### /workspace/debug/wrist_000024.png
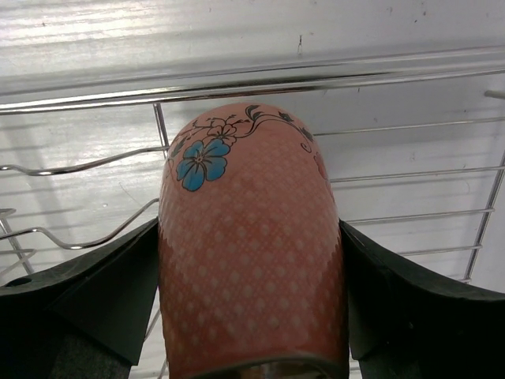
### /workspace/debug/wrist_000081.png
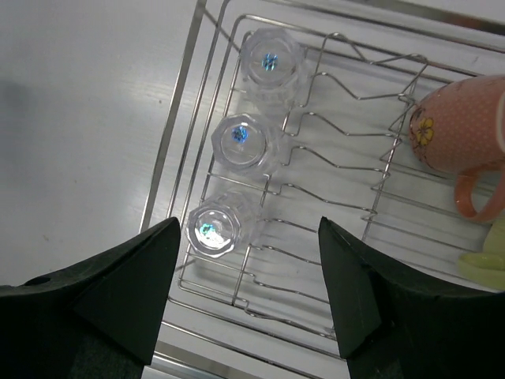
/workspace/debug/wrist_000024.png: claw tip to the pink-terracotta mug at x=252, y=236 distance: 2.3 inches
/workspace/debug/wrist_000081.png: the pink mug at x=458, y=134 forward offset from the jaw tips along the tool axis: 3.6 inches
